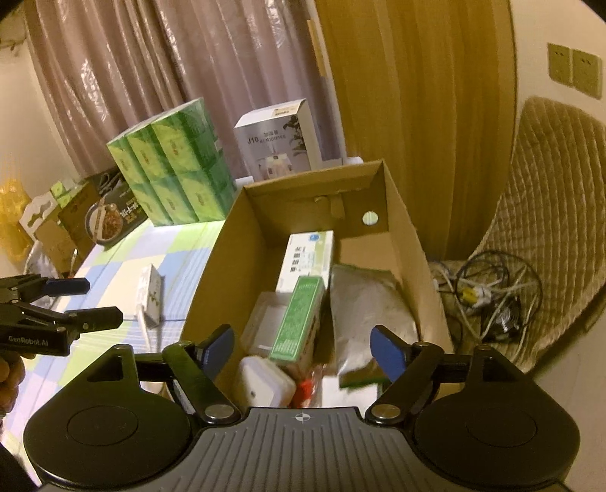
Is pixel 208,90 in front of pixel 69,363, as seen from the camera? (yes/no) no
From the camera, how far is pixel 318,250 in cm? 41.3 centimeters
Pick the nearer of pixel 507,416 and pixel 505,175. pixel 507,416
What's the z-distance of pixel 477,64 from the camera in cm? 45.4 centimeters
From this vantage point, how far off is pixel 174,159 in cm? 50.3 centimeters
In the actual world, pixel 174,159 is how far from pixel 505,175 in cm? 87.2 centimeters
